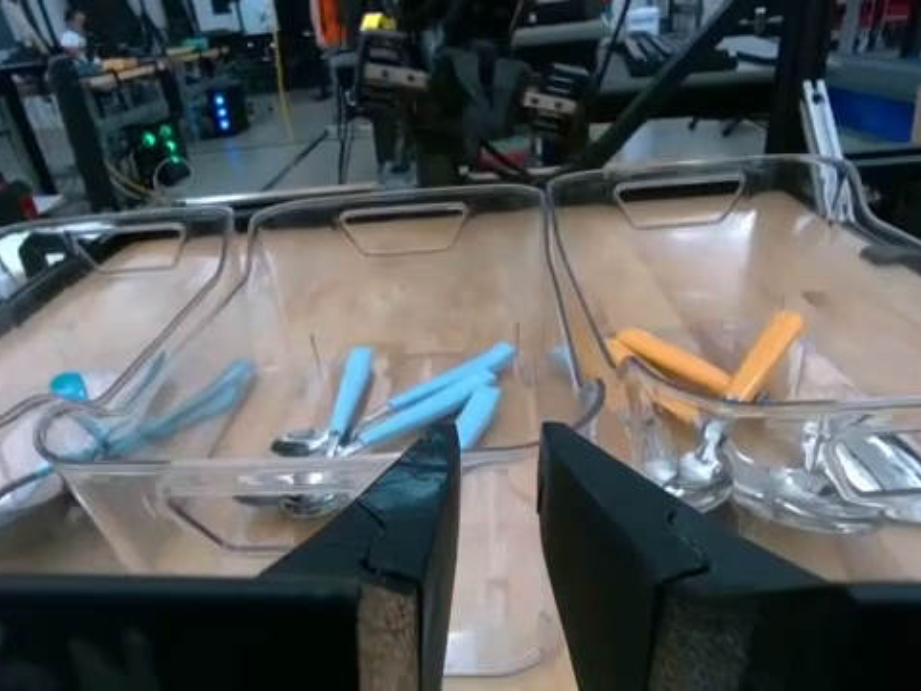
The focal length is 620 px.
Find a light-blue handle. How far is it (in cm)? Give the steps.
Location: (446, 400)
Edges: (361, 445), (494, 375)
Size in the image = √((494 - 361)² + (445 - 375)²) = 150 px
Actual size ≈ 8.8 cm
Depth = focal length · actual size / size in the image = 620 · 8.8 / 150 = 36.4 cm
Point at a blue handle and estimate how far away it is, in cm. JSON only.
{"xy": [494, 361], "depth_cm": 38.5}
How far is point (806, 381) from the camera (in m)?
0.350
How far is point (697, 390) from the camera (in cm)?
34.6
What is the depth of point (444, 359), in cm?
40.5
